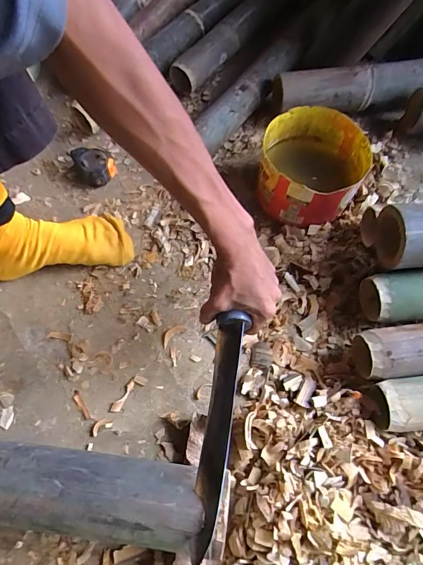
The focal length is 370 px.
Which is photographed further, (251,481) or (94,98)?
(251,481)

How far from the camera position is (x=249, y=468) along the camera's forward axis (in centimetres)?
42.7

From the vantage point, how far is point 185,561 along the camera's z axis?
36.2cm

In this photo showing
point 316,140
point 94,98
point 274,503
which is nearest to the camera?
point 94,98

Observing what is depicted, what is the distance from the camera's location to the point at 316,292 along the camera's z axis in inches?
20.27

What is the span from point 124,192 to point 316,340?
0.39 meters

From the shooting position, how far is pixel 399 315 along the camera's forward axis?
1.510 feet

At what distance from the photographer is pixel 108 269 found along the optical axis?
0.55 meters

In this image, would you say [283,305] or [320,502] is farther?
[283,305]

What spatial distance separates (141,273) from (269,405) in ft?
0.85

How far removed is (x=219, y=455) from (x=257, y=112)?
571 mm

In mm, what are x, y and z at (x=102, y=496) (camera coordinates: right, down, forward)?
(-103, 201, 337)

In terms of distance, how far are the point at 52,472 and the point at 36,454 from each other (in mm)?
33

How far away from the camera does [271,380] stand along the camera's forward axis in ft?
1.56

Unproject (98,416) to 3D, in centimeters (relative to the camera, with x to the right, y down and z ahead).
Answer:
(-14.4, 17.1, 46.0)

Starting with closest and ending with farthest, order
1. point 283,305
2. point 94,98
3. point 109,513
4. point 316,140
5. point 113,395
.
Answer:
point 94,98, point 109,513, point 113,395, point 283,305, point 316,140

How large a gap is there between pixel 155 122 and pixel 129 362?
319 mm

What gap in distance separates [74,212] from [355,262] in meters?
0.44

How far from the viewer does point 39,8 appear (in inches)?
8.37

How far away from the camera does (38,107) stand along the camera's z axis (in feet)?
1.26

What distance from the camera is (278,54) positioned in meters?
0.65

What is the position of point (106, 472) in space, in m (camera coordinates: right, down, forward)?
(-0.104, 0.189, 0.355)

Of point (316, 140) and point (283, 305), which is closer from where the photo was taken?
point (283, 305)
